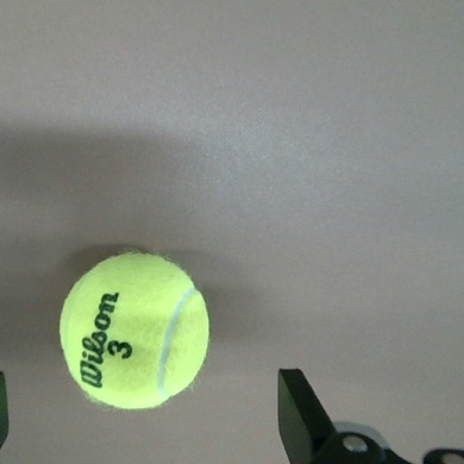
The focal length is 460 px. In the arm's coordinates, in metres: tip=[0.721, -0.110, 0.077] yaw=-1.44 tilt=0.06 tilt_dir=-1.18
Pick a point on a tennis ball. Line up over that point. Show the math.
Tennis ball: pixel (135, 323)
Spot straight below the gripper: (142, 351)
Gap right in the image ≈ -0.003 m
Gap up in the image ≈ 0.011 m
Image right, in the arm's axes = (cos(yaw), sin(yaw)) = (cos(-1.44), sin(-1.44)) = (0.130, -0.991)
Image up, in the arm's axes = (-sin(yaw), cos(yaw)) = (0.991, 0.130)
Move = gap right * image right + gap up * image up = -0.003 * (0.130, -0.991) + 0.011 * (0.991, 0.130) = (0.011, 0.004) m
New position = tip + move = (0.721, -0.110) + (0.011, 0.004) = (0.732, -0.106) m
Distance to move = sqrt(0.011^2 + 0.004^2) = 0.012 m
Lined up already (within 0.02 m)? 0.012 < 0.02, so yes
